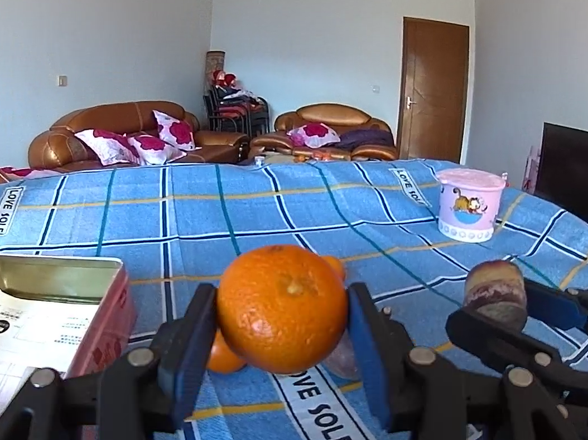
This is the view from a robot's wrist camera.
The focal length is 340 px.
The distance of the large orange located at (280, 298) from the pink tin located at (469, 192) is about 15 in.
